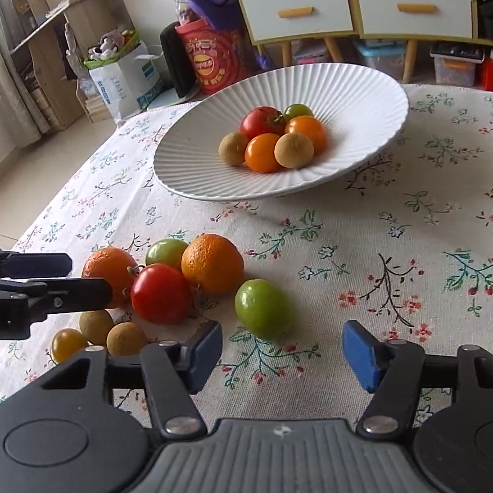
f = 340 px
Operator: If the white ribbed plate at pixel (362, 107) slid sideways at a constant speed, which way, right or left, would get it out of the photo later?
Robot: Left
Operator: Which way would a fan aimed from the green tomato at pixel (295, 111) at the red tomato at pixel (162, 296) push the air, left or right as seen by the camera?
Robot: Left
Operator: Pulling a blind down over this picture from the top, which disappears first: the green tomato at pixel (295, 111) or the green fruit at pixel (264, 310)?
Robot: The green tomato
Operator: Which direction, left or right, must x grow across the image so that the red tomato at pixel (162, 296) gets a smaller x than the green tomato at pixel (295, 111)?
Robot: Right
